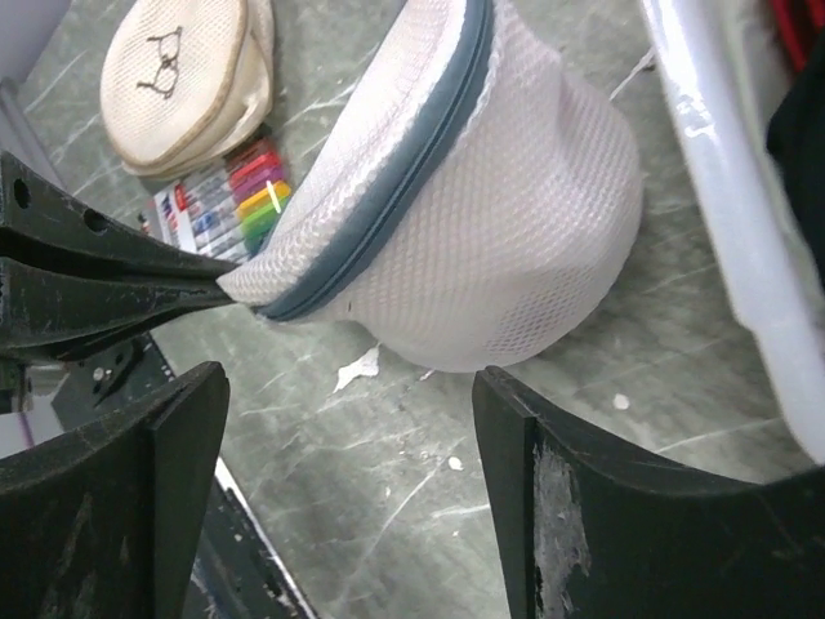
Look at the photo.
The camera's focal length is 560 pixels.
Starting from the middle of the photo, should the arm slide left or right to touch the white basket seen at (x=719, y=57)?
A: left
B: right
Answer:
B
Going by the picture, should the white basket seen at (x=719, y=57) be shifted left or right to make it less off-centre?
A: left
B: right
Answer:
A
